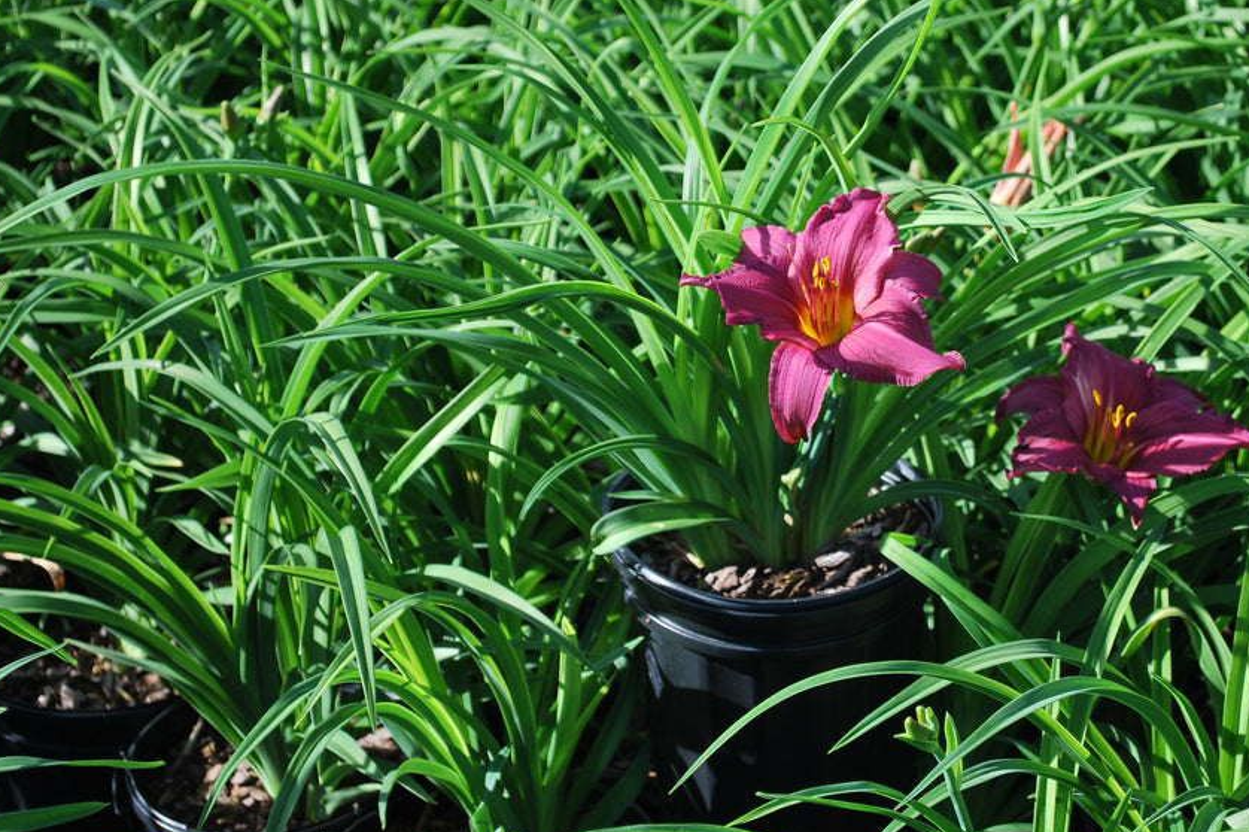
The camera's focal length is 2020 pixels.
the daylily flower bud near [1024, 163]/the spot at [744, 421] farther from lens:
the daylily flower bud near [1024, 163]
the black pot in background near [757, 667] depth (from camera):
36.5 inches
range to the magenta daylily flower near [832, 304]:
36.7 inches
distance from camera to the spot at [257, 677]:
38.5 inches
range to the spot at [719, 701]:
37.2 inches
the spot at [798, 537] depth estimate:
38.5 inches
